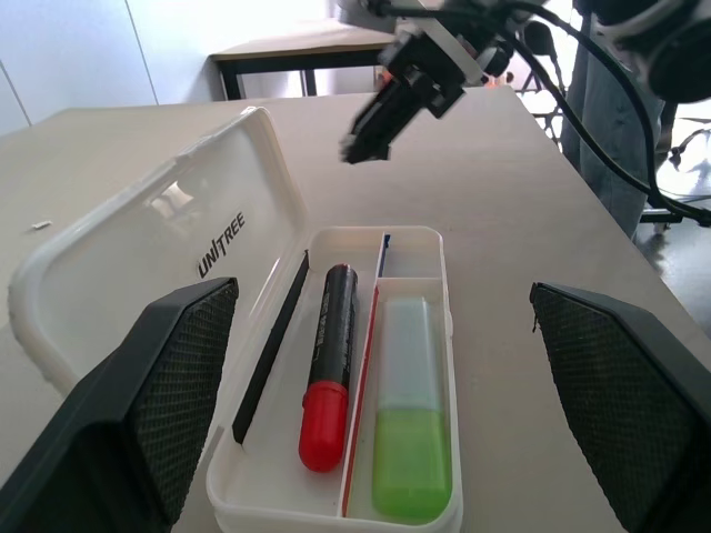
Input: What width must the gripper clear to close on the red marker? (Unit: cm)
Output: 1.6 cm
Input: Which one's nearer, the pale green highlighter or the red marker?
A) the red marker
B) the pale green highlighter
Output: B) the pale green highlighter
